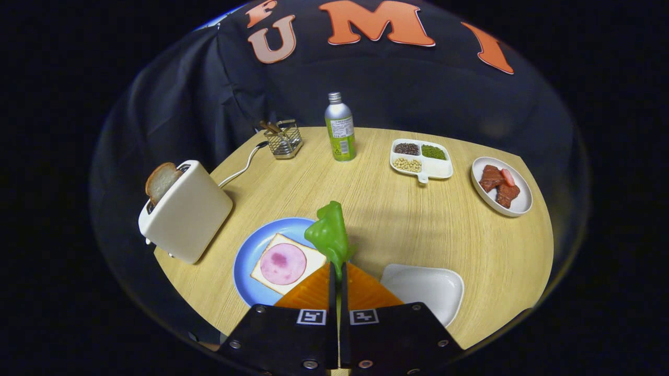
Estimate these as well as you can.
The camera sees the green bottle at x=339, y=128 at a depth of 0.361 metres.
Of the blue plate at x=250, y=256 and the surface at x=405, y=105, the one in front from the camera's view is the blue plate at x=250, y=256.
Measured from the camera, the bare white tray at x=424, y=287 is 0.195 metres away.
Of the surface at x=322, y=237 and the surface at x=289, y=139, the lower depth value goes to the surface at x=322, y=237.
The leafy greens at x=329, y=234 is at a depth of 0.153 metres.
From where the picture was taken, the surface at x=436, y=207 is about 0.298 metres away.
